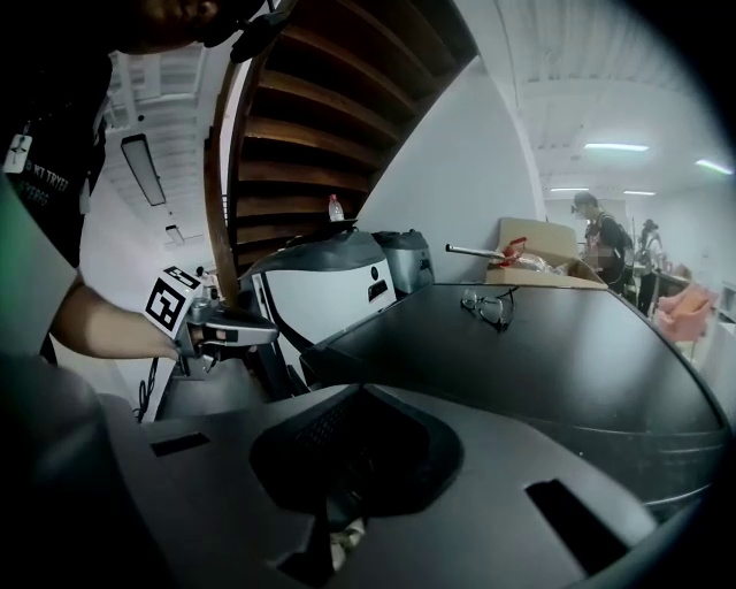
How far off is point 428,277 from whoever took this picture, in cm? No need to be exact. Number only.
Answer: 124
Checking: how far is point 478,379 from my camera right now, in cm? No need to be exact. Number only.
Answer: 17
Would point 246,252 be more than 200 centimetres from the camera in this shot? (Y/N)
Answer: N.
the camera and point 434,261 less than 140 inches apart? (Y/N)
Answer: Y.
